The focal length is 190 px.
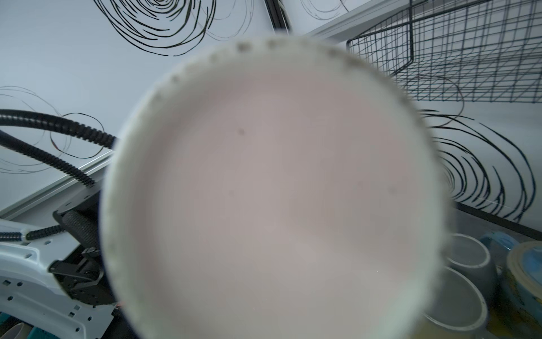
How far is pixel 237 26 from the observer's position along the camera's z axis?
61.8 centimetres

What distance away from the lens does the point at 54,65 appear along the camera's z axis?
1.558 ft

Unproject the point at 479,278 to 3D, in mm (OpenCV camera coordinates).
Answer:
(287, 137, 252)

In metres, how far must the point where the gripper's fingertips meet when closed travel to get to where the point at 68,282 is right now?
0.258

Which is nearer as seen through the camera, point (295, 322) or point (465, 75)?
point (295, 322)

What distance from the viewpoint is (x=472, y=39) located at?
1.008 ft

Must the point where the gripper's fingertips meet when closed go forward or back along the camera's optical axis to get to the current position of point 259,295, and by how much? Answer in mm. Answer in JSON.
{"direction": "back", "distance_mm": 36}

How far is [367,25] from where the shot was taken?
1.312ft

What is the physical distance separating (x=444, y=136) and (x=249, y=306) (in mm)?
557

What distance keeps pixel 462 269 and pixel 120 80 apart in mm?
817

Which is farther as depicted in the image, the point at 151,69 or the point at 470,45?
the point at 151,69

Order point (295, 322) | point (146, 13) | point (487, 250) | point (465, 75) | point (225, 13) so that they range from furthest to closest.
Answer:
point (225, 13) → point (146, 13) → point (465, 75) → point (487, 250) → point (295, 322)

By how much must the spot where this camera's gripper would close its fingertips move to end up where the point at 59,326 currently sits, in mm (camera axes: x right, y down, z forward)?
(-347, 200, 225)

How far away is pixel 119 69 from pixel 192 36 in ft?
0.742

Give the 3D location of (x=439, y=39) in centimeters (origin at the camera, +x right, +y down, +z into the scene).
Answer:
(31.5, -21.6, 34.0)

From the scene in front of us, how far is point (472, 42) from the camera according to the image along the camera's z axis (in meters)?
0.311

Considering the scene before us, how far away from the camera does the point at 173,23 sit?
549 mm

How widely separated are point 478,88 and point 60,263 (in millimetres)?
666

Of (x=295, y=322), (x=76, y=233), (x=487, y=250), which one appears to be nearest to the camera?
(x=295, y=322)

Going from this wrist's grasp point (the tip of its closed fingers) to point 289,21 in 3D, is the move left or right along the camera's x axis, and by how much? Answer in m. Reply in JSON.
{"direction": "right", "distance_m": 0.084}

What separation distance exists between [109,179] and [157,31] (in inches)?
25.77

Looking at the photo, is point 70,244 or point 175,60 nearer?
point 70,244

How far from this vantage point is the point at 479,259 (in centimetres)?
25.7

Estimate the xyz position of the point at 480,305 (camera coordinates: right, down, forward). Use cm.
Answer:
(24.7, 14.6, 21.6)

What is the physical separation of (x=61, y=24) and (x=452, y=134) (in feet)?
3.081

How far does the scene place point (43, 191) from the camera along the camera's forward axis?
1.685 ft

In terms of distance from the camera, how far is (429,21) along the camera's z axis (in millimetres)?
333
